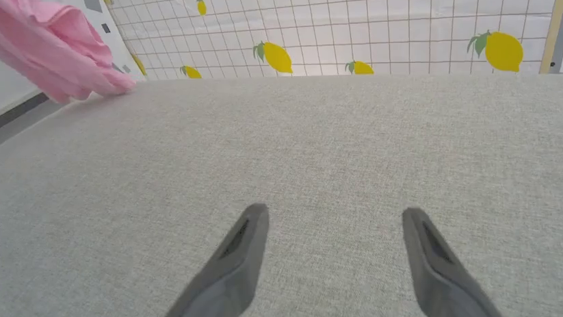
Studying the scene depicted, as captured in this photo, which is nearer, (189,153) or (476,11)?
(189,153)

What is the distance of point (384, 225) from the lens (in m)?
0.18

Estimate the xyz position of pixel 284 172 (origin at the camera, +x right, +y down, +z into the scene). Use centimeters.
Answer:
(0.3, 1.0, 24.7)

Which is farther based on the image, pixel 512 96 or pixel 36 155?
pixel 36 155

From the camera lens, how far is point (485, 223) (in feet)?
0.55

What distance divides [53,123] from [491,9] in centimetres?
81.2

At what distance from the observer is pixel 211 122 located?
0.35m

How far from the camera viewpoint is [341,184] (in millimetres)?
221

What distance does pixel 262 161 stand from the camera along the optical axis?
265 mm

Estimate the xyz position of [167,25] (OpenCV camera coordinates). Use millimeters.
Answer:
(-345, -405, 1110)

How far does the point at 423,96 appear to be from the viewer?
30.2cm

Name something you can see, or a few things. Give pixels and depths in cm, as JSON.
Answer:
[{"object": "garment", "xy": [7, 27], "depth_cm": 39.1}]

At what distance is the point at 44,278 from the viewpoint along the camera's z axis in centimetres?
22.9

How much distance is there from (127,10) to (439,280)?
4.206 ft

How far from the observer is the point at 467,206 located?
179 millimetres

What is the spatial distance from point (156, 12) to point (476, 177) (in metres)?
1.12

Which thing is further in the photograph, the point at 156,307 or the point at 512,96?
the point at 512,96

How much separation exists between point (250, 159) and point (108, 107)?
0.29 m
